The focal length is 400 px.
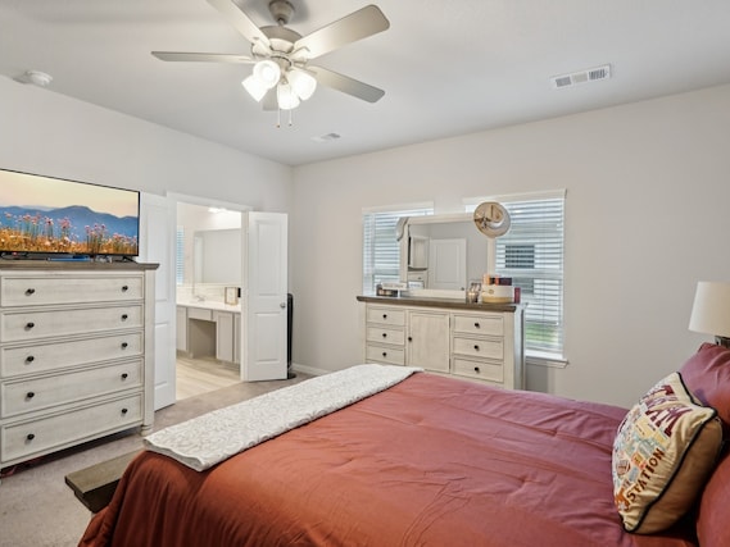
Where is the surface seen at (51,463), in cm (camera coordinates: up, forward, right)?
(-129, 272, -212)

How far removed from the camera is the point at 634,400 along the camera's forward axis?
10.7 ft

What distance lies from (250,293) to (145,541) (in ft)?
11.2

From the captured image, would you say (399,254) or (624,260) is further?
(399,254)

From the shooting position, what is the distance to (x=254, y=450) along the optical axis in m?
1.38

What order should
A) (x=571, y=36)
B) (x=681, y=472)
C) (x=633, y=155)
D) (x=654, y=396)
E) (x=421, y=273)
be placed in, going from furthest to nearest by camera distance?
(x=421, y=273) → (x=633, y=155) → (x=571, y=36) → (x=654, y=396) → (x=681, y=472)

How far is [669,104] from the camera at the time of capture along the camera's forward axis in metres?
3.10

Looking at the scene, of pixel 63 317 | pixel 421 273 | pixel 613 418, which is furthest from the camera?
pixel 421 273

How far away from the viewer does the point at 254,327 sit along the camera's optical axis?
465cm

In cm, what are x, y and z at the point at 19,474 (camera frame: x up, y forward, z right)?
(-129, 256, -220)

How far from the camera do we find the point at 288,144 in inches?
171

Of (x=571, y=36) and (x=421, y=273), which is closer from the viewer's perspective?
(x=571, y=36)

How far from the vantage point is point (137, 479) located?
1.39 metres

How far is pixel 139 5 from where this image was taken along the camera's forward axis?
2073 mm

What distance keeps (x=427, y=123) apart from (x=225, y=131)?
196 centimetres

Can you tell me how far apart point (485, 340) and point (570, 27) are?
85.3 inches

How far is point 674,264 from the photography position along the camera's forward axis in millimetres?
3101

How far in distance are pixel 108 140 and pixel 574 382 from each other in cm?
450

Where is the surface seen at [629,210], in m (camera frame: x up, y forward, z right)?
(0.50, 3.26, 2.12)

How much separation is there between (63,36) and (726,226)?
14.9 ft

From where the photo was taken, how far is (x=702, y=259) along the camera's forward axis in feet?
9.88

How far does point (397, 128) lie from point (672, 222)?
2388mm

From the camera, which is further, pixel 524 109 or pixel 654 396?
pixel 524 109
